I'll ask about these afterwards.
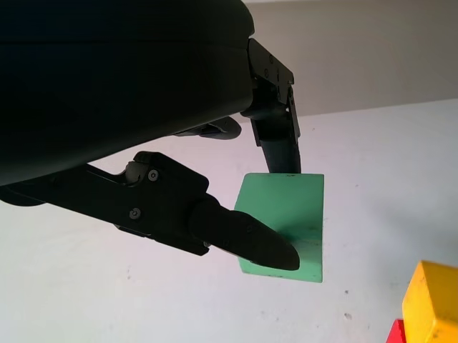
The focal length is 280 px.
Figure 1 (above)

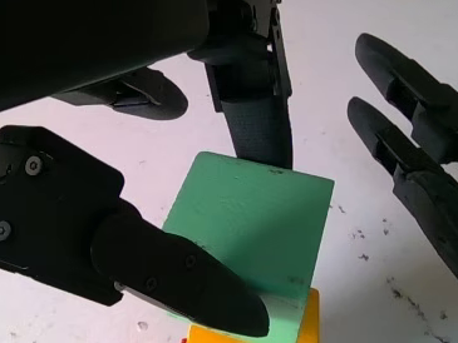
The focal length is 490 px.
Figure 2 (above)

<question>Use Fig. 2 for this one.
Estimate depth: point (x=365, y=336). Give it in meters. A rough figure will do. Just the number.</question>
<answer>0.32</answer>
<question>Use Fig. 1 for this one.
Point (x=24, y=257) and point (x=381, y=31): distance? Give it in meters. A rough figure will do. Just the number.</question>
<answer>0.70</answer>
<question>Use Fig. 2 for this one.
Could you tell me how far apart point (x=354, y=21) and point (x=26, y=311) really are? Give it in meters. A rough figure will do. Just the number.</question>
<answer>0.48</answer>
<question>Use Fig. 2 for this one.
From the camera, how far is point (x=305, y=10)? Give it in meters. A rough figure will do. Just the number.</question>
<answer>0.60</answer>
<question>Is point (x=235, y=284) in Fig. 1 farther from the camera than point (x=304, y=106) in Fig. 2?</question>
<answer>No.</answer>
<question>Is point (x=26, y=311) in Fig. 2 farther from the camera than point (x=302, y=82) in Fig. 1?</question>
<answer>No.</answer>
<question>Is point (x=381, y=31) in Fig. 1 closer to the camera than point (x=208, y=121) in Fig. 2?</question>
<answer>No.</answer>
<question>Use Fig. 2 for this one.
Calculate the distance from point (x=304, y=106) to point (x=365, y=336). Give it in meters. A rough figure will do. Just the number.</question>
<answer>0.22</answer>
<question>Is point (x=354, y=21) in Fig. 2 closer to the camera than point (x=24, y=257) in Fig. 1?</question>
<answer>No.</answer>
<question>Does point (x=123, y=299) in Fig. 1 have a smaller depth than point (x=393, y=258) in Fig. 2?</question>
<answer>Yes.</answer>
